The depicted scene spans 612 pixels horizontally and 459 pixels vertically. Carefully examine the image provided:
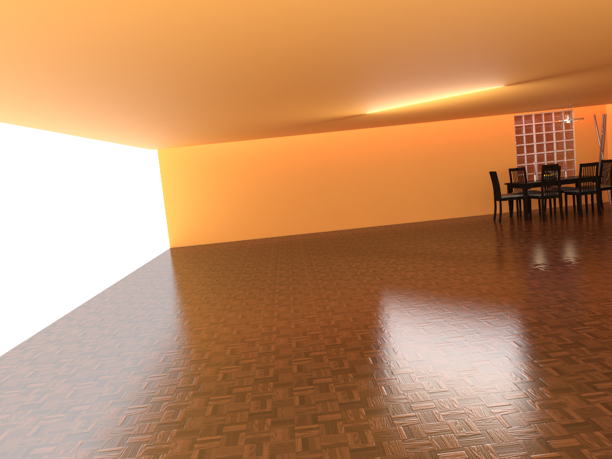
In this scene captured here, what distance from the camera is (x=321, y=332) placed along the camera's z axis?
11.8 ft

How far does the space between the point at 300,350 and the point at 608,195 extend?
8142 millimetres

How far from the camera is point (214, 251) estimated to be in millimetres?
8354

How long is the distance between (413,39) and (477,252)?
12.1 ft

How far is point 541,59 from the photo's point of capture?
379cm

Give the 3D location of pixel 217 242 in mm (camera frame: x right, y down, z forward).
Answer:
(-1571, 229, 9446)

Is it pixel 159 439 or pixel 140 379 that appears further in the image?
pixel 140 379

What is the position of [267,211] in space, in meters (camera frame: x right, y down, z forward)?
(-0.69, -0.32, 9.42)

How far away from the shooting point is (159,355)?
11.4 feet

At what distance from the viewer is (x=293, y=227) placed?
9.47 metres

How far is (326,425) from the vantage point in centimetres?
228

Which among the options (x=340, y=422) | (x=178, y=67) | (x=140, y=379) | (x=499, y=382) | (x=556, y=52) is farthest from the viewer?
(x=556, y=52)

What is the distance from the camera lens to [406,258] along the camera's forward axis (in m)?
6.04

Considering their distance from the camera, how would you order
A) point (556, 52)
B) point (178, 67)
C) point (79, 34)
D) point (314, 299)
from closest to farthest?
point (79, 34)
point (178, 67)
point (556, 52)
point (314, 299)

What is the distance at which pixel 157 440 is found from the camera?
2.30 meters

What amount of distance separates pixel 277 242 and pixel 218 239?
139cm

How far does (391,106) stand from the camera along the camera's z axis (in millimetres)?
5910

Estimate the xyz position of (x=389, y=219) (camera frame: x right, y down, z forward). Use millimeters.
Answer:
(1498, -177, 9522)

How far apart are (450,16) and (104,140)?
5.11 meters

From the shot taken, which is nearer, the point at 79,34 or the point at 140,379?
the point at 79,34

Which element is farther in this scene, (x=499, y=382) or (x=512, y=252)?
(x=512, y=252)

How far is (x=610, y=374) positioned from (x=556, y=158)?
26.0 ft

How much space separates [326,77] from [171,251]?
19.3 ft
